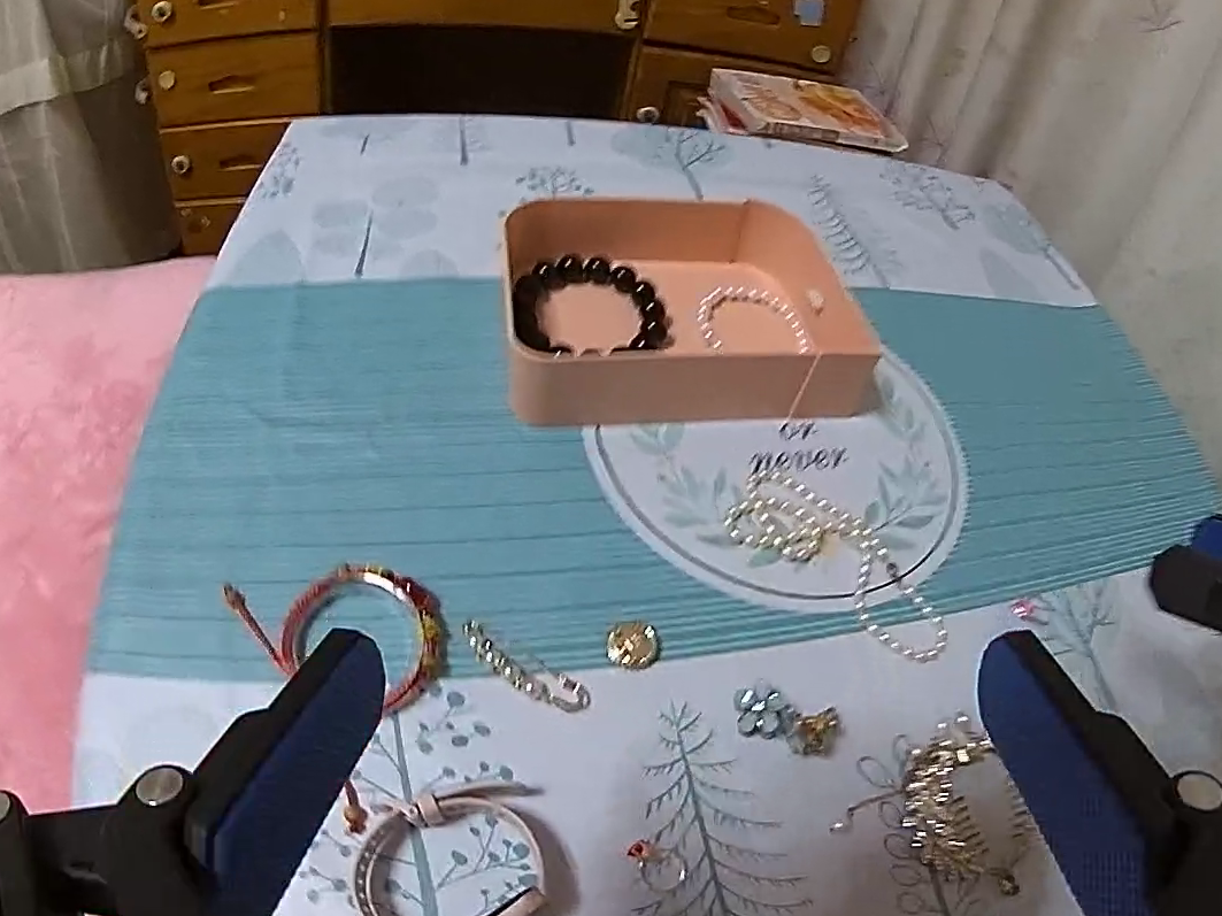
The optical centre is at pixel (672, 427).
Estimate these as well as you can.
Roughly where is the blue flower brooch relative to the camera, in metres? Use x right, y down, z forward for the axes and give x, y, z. (0.037, 0.106, 0.260)
